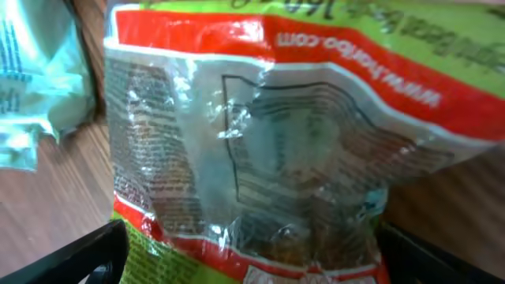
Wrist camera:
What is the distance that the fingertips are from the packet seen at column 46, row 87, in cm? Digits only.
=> 12.3
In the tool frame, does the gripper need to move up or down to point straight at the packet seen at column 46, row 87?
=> up
